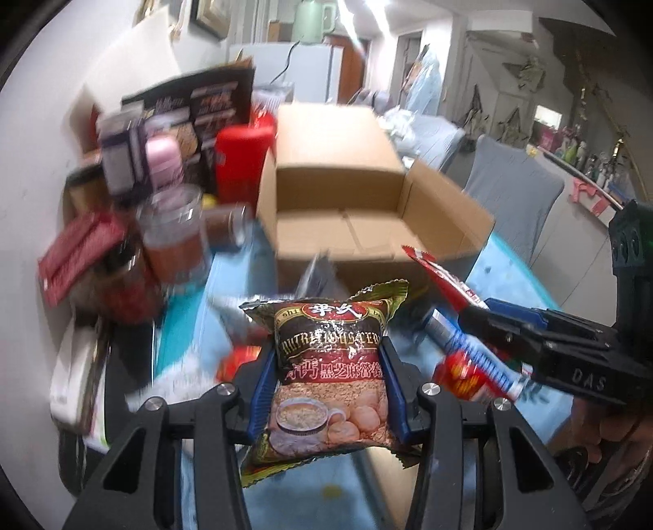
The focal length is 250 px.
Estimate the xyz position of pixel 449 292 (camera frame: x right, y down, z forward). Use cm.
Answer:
(8.4, 1.2, 15.4)

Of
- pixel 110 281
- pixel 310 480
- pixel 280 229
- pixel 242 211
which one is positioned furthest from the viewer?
pixel 280 229

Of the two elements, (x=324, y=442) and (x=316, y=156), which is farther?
(x=316, y=156)

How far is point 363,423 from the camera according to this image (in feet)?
0.247

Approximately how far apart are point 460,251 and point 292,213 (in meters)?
0.280

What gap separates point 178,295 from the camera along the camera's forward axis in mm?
275

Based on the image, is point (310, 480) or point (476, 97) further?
point (476, 97)

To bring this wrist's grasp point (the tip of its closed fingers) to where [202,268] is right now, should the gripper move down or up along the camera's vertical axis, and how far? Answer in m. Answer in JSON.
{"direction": "up", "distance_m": 0.043}

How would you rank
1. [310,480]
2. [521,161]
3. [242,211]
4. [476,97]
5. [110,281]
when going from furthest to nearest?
[476,97] > [521,161] > [242,211] > [110,281] > [310,480]

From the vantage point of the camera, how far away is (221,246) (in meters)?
0.333

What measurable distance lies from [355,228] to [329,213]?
0.062 m

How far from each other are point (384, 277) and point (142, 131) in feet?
1.001

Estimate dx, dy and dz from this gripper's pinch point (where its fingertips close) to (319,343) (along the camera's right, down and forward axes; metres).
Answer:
(-0.002, -0.009, -0.038)

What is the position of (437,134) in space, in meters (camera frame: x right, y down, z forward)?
(0.412, -0.515, 0.743)

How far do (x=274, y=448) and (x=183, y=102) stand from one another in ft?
1.530

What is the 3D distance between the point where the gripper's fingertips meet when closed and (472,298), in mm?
104

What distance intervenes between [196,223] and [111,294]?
12.8 centimetres

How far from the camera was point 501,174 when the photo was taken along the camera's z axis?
80.9 centimetres

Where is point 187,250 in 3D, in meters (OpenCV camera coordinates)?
(-0.152, -0.027, 0.248)

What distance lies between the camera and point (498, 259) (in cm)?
39.7

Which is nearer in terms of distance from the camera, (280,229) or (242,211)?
(242,211)

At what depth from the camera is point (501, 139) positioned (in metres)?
1.735

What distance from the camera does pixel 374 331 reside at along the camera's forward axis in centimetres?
9.9

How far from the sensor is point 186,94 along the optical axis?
0.286 m

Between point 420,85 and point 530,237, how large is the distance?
5.931 feet

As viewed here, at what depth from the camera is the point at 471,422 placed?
6.1cm

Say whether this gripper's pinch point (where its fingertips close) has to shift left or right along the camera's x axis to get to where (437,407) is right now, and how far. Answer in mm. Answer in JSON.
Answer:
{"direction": "right", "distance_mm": 36}
